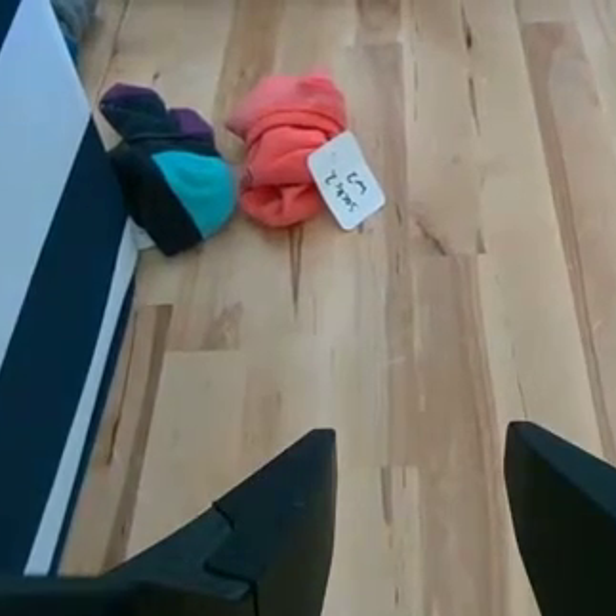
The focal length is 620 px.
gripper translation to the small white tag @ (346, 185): 2.6 cm left, 2.2 cm up and 28.0 cm forward.
